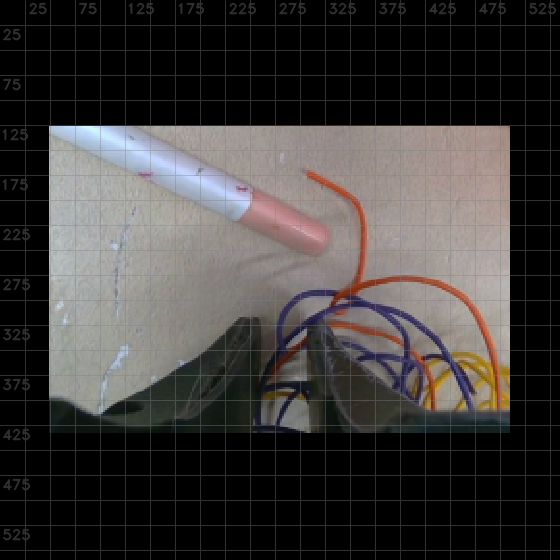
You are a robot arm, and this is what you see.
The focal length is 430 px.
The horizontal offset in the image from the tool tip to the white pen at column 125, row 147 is 45 mm left.
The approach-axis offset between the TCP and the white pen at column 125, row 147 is 26 mm.
